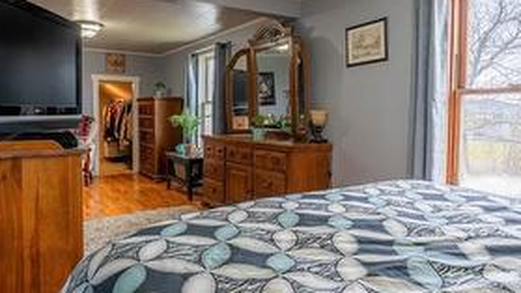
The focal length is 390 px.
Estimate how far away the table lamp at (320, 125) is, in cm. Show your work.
Edges: (318, 109), (318, 142)
Real span ≈ 32.1 cm
Span in pixels = 142 - 109 = 33 px
Distance = focal length · real span / span in pixels = 390 · 32.1 / 33 = 379.4 cm
